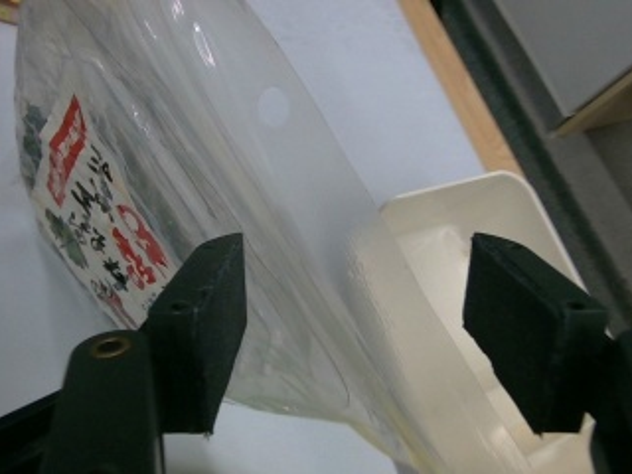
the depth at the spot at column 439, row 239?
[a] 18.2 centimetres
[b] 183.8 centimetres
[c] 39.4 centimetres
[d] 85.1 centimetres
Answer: [c] 39.4 centimetres
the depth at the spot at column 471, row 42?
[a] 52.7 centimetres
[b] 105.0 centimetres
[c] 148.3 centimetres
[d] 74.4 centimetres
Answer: [c] 148.3 centimetres
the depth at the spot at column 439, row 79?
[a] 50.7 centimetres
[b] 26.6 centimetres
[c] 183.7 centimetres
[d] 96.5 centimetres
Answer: [a] 50.7 centimetres
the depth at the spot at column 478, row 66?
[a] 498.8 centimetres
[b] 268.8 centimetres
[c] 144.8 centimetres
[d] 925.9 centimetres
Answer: [c] 144.8 centimetres
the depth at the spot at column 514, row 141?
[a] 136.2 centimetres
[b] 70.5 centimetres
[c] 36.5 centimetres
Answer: [a] 136.2 centimetres
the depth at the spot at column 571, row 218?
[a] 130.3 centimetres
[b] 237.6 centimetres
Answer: [a] 130.3 centimetres
